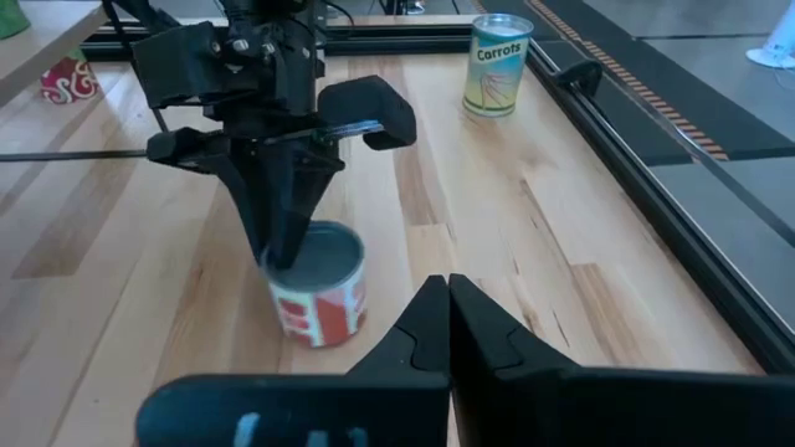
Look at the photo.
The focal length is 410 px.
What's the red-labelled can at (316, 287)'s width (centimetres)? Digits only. 5.7
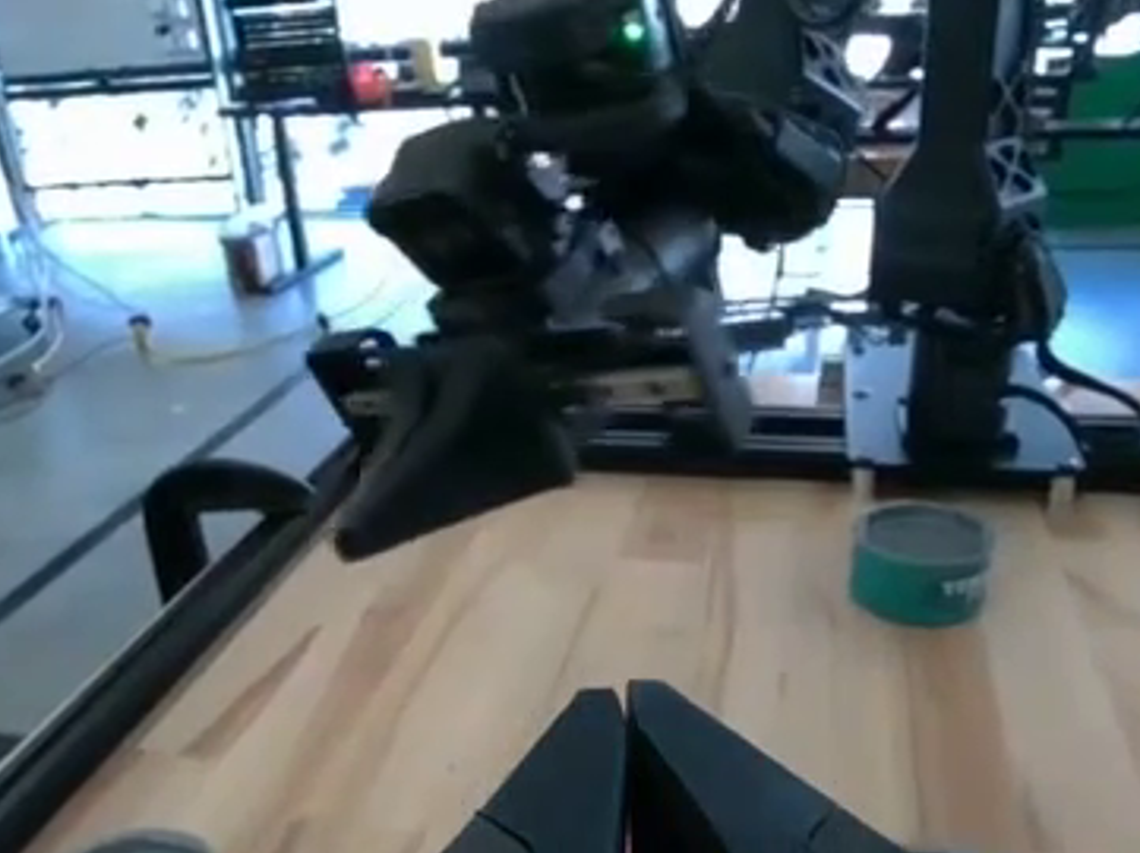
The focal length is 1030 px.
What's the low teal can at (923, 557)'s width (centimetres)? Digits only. 5.8
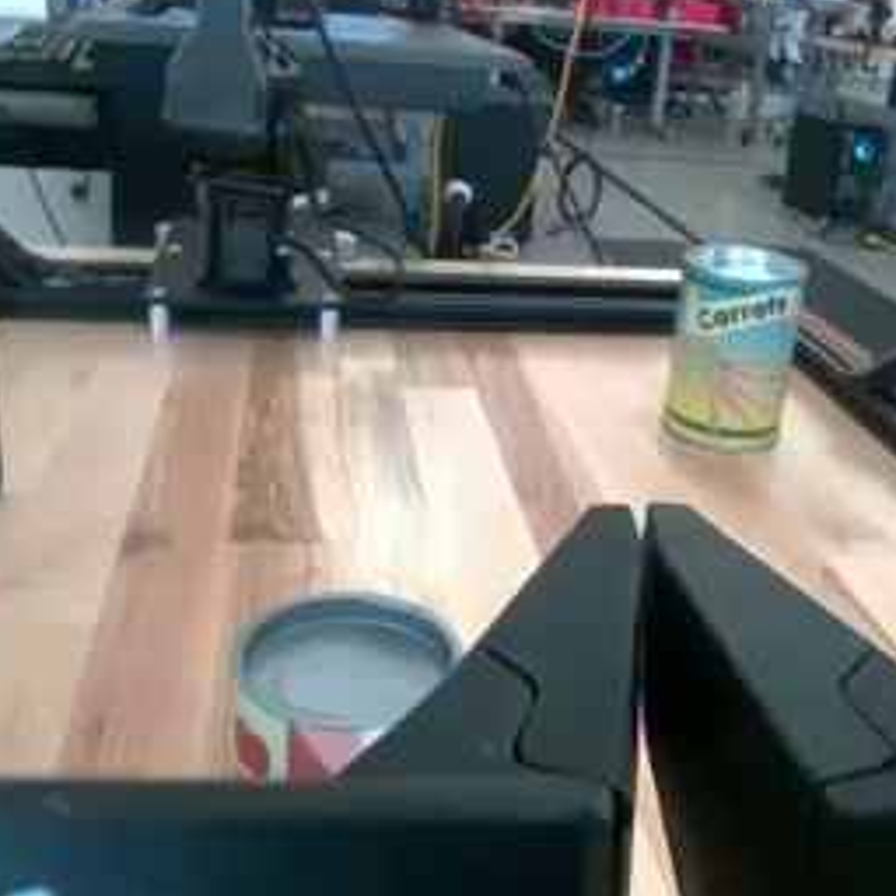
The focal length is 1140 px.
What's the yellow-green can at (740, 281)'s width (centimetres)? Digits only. 6.4
